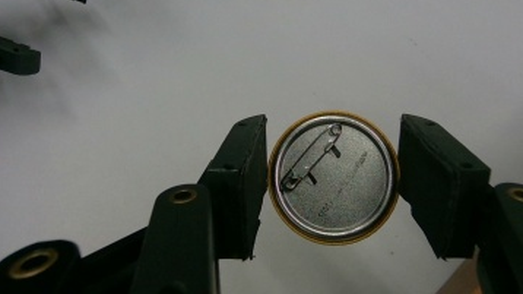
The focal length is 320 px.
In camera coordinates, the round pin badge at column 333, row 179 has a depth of 0.087 meters.
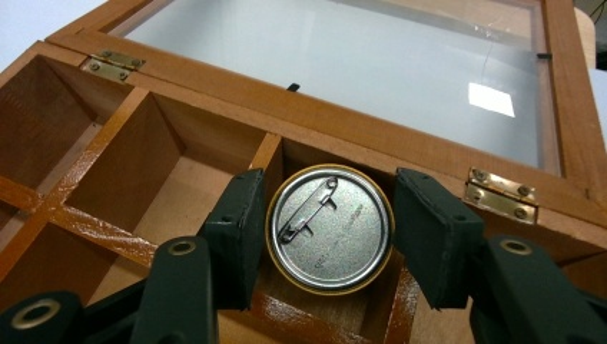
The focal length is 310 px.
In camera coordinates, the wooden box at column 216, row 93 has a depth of 0.136 meters.
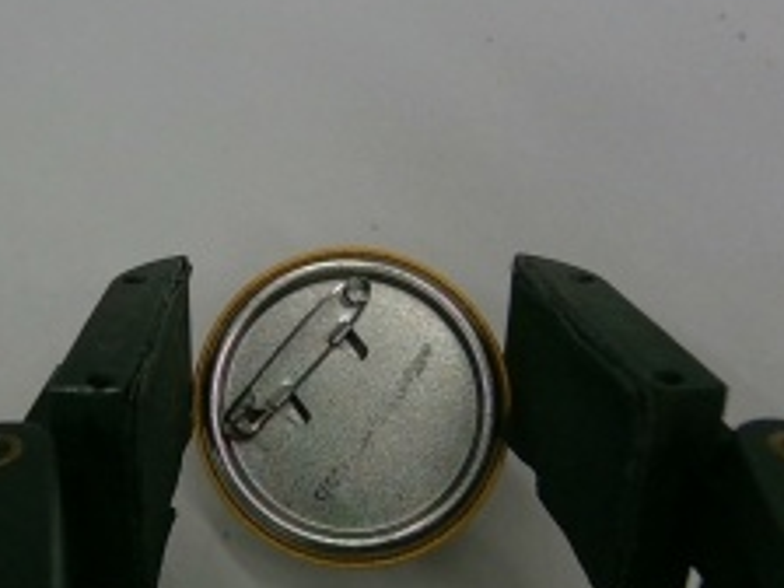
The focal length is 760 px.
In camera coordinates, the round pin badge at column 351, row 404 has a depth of 0.090 meters.
